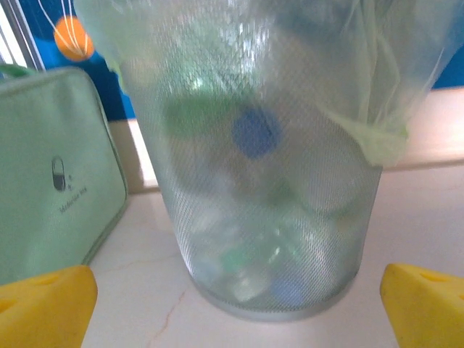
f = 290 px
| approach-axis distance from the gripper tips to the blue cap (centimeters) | 12 |
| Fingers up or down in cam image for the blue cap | up |
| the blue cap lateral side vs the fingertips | right |
